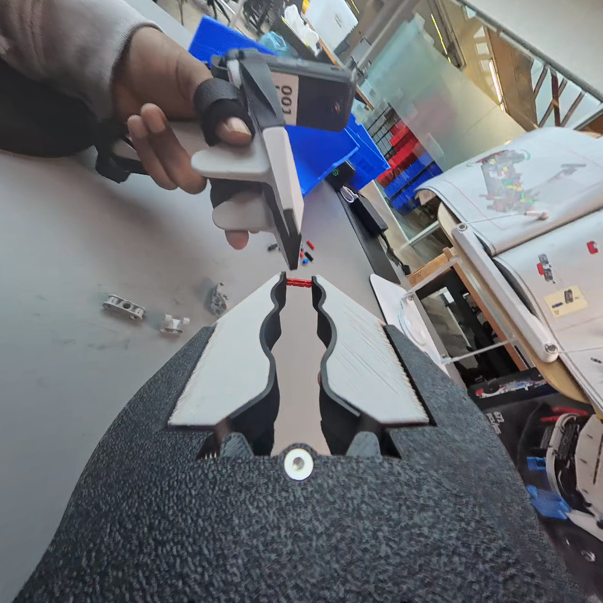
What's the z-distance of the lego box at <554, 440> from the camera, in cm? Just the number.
38.1

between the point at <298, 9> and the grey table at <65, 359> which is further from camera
point at <298, 9>

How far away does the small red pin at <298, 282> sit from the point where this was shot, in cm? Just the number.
15.2

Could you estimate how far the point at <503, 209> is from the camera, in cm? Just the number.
36.3

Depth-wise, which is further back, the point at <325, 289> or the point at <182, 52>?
point at <182, 52>

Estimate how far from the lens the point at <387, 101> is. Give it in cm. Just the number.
478.0

